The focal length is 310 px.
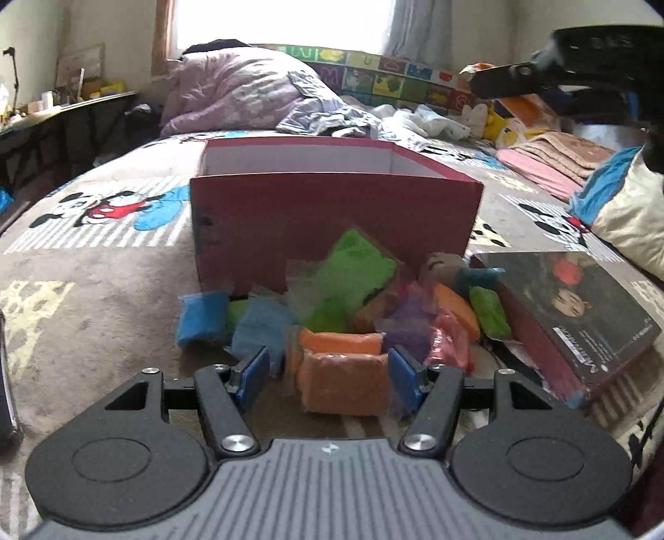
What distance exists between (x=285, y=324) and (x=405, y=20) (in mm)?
1822

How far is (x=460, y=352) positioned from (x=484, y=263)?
5.62 inches

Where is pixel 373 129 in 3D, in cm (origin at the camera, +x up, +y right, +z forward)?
(50.2, 15.2, 97.3)

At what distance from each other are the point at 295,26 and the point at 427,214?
1.69 metres

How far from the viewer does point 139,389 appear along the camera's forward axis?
76 mm

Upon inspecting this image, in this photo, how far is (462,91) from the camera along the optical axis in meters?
1.54

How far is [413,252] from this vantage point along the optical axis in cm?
28.4

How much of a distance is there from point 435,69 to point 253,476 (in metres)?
1.97

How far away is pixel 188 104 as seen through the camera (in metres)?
1.00

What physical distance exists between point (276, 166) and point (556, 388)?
1.348 feet

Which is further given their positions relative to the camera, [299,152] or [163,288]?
[299,152]

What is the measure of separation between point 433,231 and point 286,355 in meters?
0.18

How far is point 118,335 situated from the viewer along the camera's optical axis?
0.686 ft

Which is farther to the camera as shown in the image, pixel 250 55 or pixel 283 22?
pixel 283 22

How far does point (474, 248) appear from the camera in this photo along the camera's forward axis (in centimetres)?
40.2

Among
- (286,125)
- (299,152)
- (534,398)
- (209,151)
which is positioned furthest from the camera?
(286,125)

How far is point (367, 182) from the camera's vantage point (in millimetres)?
236

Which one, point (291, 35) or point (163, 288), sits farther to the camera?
point (291, 35)

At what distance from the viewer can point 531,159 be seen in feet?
3.11

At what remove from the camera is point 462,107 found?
1608mm

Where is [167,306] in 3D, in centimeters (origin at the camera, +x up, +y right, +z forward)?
(-2.6, -14.2, 24.7)

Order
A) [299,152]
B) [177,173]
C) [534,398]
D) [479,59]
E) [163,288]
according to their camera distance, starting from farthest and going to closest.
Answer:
[479,59], [177,173], [299,152], [163,288], [534,398]

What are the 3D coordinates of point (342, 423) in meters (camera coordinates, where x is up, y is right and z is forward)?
(-0.093, 0.009, 0.182)
